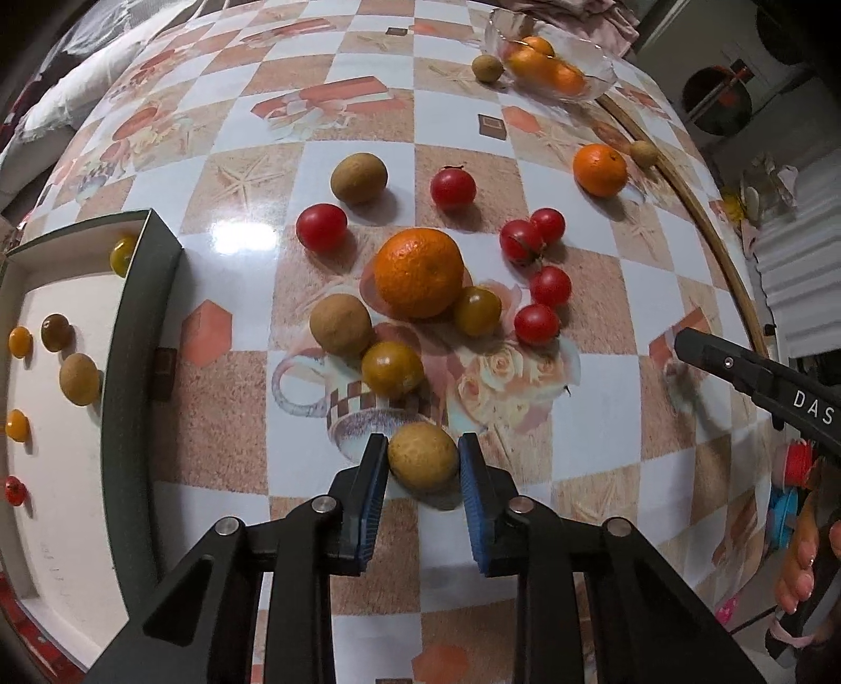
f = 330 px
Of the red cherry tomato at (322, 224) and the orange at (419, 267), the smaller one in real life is the red cherry tomato.
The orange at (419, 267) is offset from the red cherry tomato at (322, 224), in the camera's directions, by 4.2 cm to the right, 2.4 cm down and 1.1 cm back.
